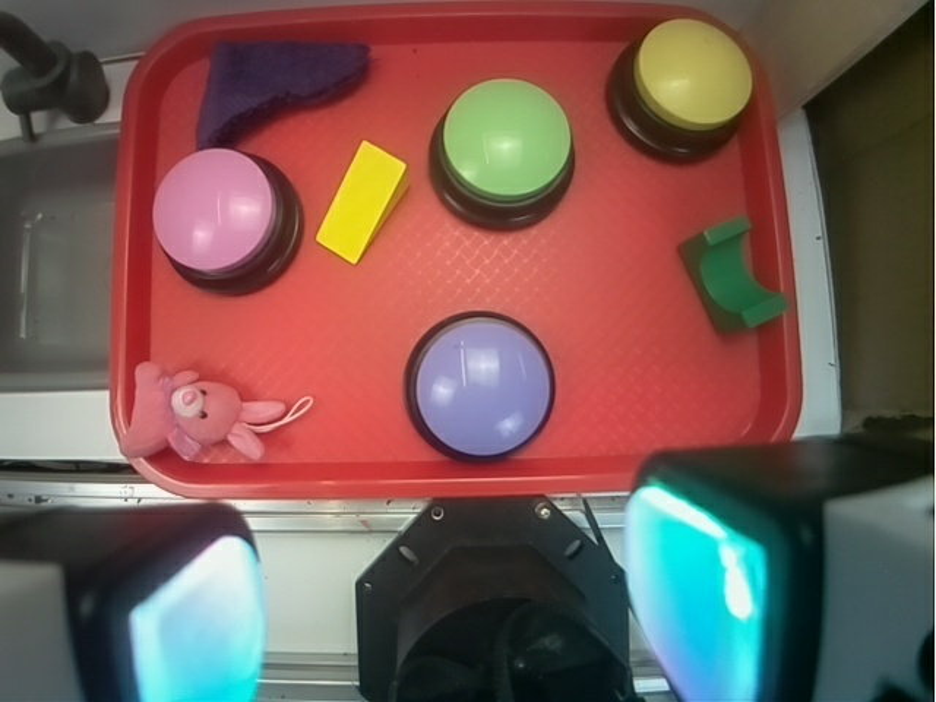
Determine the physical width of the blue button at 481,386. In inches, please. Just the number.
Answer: 3.2
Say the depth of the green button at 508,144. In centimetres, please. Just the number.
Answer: 25.9
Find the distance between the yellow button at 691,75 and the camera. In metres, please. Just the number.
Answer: 0.262
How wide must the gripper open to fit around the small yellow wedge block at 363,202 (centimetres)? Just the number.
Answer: 3.1
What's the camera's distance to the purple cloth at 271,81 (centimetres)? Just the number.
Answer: 28.2
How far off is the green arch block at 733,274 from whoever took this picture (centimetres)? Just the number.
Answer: 27.2
